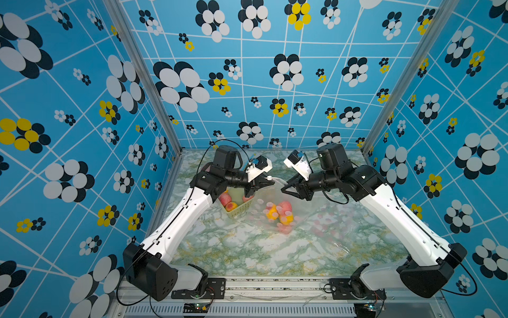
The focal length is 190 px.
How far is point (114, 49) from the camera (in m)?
0.73
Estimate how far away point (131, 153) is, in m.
0.83
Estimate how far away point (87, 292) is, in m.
0.64
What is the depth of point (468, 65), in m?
0.64
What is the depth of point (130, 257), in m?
0.40
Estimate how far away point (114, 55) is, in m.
0.73
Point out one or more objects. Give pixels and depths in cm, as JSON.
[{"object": "pale green plastic basket", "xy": [237, 194], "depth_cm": 100.2}, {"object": "pink peach", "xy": [285, 206], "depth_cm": 77.9}, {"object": "aluminium base rail", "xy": [245, 297], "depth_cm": 73.9}]
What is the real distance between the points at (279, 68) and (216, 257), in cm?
88.5
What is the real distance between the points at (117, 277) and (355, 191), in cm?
91.8
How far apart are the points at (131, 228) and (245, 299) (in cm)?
55.6
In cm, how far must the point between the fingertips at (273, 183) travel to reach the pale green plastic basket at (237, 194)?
37.3
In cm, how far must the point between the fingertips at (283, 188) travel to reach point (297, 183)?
9.1
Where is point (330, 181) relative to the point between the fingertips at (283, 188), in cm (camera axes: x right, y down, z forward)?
11.7, -3.1, -11.8
